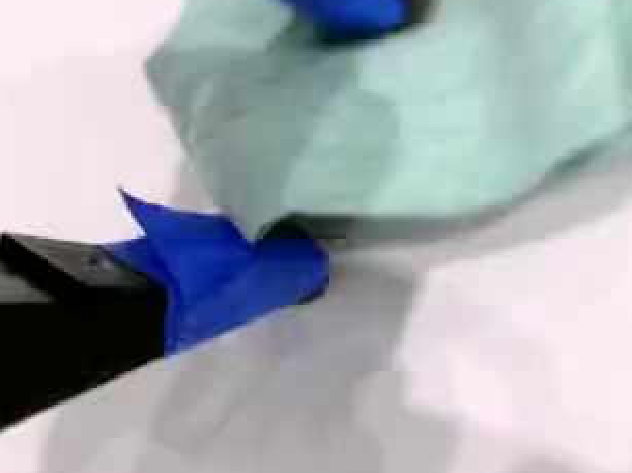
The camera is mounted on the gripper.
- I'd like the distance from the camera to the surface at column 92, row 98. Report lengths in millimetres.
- Depth: 148 mm.
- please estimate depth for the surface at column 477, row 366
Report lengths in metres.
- Somewhere near 0.108 m.
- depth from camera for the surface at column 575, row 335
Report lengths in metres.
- About 0.100 m.
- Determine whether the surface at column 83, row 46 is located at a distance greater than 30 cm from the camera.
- nope
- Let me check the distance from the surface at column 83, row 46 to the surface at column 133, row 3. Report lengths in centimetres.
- Roughly 1.3 cm.
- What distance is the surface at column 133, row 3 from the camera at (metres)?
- 0.142 m from the camera.
